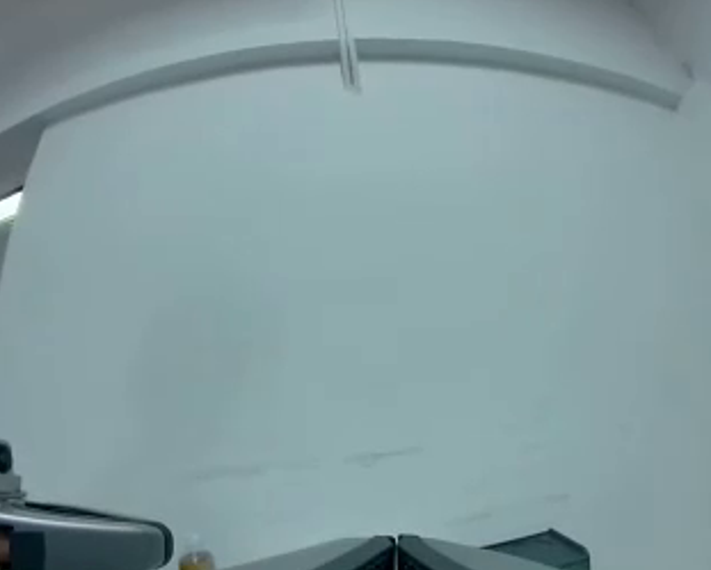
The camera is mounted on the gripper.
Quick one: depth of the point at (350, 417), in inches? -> The point at (350, 417) sits about 24.6 inches away.
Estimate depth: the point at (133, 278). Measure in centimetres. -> 76.0 centimetres or so.
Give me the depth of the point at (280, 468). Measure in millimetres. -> Maybe 591 millimetres.
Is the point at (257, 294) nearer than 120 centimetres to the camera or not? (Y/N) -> Y
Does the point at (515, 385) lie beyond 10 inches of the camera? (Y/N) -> Y
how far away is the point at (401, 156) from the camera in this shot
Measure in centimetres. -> Close to 85.6 centimetres.
